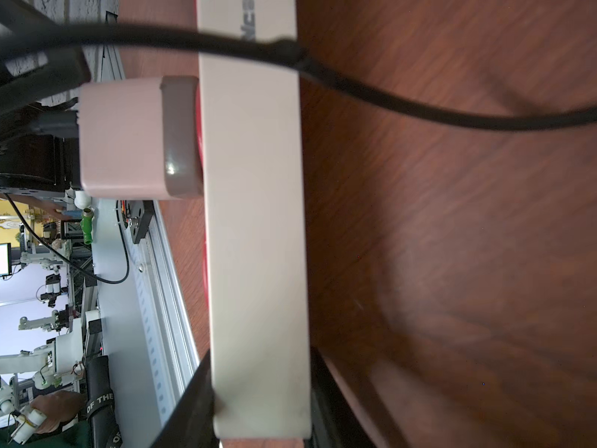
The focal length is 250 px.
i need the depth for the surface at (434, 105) approximately 6.9 cm
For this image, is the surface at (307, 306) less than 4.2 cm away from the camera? no
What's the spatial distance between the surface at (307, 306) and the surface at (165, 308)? approximately 22.3 cm
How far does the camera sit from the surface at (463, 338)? approximately 7.2 cm
